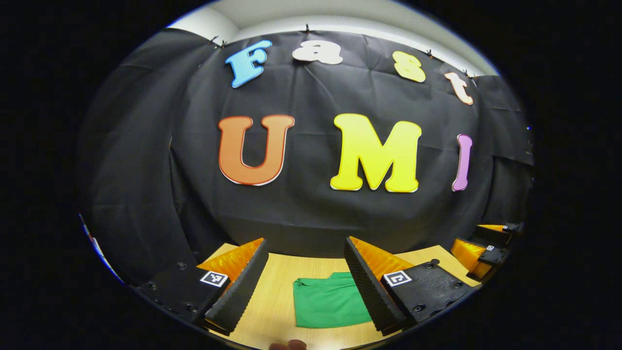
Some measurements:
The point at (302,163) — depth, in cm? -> 47.2cm
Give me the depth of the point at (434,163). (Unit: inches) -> 17.4in
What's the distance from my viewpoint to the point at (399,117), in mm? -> 428mm
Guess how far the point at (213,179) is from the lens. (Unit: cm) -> 50.3cm
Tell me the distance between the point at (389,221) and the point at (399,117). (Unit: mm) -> 421mm
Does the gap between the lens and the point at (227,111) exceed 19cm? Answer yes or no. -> yes
